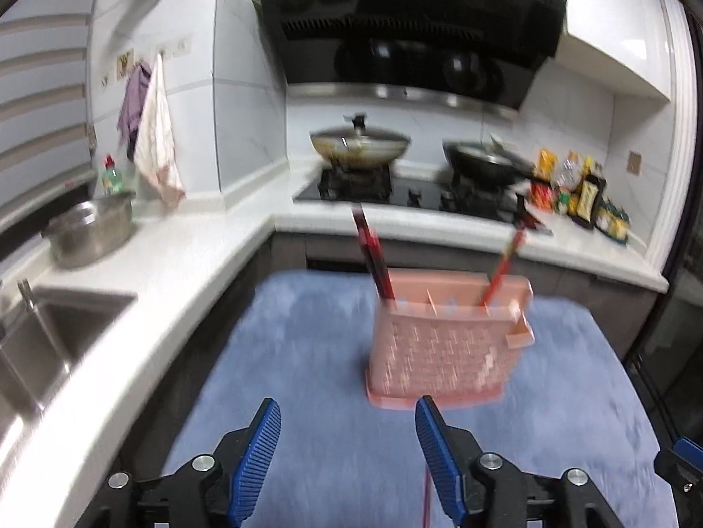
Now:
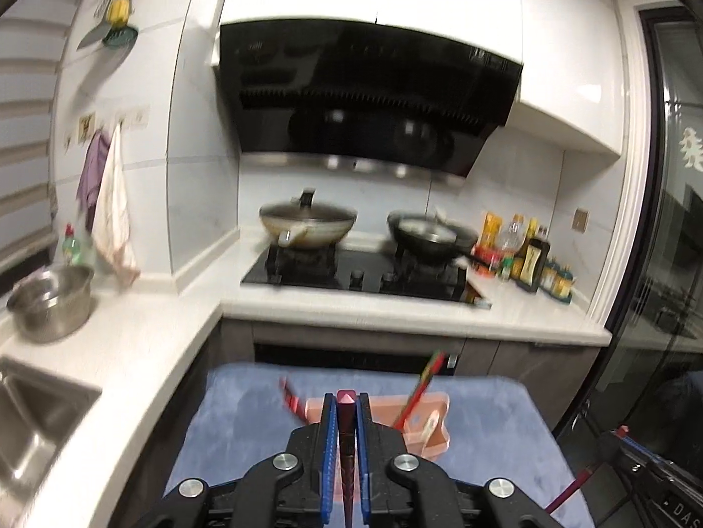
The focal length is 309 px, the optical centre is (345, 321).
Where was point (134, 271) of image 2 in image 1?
[179, 190]
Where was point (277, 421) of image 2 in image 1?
[334, 323]
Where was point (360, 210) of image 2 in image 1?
[414, 137]
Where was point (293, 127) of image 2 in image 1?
[339, 59]
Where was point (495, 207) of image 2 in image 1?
[549, 144]
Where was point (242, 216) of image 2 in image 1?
[291, 146]
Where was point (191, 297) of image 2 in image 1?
[240, 216]
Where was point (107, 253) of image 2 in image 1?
[151, 175]
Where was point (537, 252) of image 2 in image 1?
[594, 188]
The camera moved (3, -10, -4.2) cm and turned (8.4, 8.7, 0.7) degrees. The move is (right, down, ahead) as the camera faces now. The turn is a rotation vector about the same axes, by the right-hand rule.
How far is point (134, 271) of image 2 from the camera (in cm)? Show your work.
Same point in image 1: (179, 190)
Lens distortion: too large to triangulate
Depth ≈ 68.2 cm
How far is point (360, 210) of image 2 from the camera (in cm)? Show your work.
Same point in image 1: (414, 137)
Lens distortion: too large to triangulate
Depth ≈ 120.9 cm
